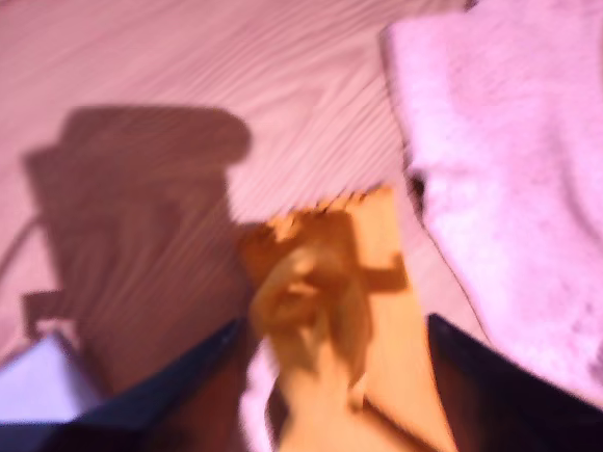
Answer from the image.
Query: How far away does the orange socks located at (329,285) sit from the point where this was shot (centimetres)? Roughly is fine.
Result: 22
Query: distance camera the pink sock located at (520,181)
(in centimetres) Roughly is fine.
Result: 25
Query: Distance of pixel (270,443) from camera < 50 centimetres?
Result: yes
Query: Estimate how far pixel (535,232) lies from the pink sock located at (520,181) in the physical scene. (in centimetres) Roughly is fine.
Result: 3
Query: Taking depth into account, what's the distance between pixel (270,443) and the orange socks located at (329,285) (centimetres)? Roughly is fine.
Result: 8
